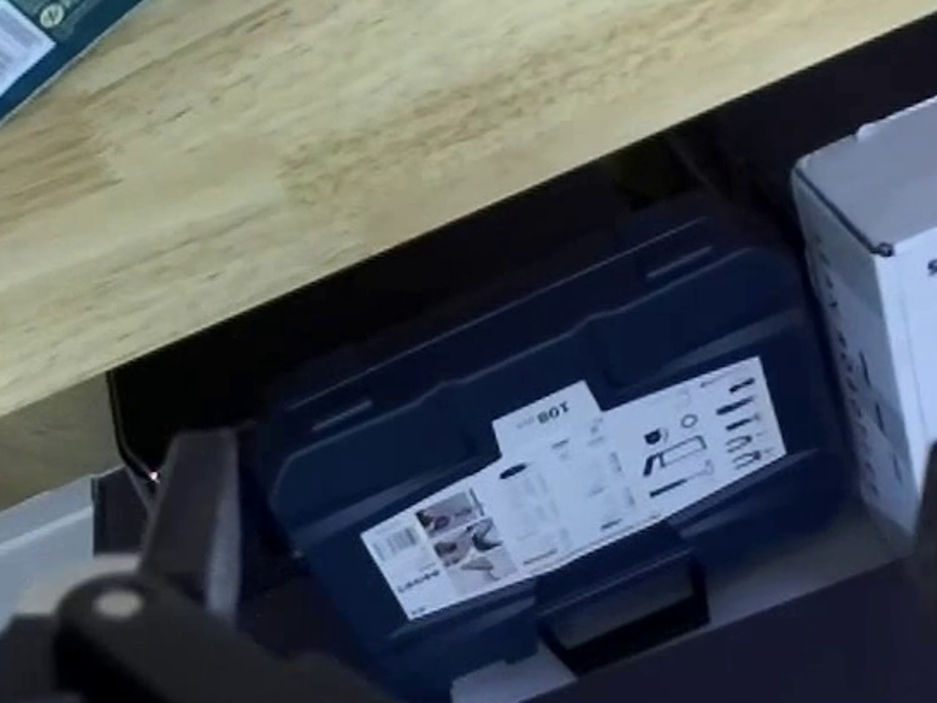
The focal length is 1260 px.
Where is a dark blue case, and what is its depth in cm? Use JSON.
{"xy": [672, 298], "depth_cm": 79.6}
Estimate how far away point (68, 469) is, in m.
1.409
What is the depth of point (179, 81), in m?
0.439
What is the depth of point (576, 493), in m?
0.874
